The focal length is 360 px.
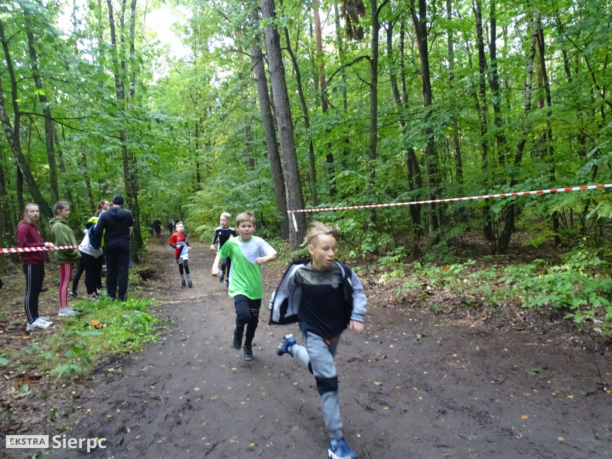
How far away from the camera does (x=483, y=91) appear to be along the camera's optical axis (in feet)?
33.9

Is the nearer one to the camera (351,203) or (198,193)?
(351,203)

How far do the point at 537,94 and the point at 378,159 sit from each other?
431 centimetres

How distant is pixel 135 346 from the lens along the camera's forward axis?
17.2 ft

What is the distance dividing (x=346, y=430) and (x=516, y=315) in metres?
3.67

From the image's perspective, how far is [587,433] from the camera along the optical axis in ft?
9.85

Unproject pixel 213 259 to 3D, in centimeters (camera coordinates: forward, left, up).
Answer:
(1647, 426, -138)

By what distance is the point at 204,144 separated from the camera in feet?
89.9

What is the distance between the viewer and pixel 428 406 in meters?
3.53

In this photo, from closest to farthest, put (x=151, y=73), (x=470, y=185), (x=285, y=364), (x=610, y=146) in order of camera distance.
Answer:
(x=285, y=364)
(x=610, y=146)
(x=470, y=185)
(x=151, y=73)

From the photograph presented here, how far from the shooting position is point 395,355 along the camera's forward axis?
474 cm

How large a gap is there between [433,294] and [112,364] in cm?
538

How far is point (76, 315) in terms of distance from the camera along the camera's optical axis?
6.24 m

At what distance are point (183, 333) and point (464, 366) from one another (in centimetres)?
431

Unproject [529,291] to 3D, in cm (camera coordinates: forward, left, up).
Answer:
(572, -356, -98)

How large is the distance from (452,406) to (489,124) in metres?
8.76

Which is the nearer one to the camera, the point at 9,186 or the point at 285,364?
the point at 285,364

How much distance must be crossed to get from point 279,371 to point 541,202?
22.2ft

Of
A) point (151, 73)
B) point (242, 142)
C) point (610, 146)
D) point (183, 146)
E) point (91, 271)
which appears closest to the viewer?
point (610, 146)

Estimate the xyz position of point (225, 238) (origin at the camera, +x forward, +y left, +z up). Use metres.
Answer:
(8.20, 1.85, -0.21)

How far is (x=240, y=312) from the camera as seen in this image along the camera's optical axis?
4395 millimetres

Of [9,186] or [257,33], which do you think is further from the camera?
[9,186]

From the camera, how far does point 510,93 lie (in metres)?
9.33
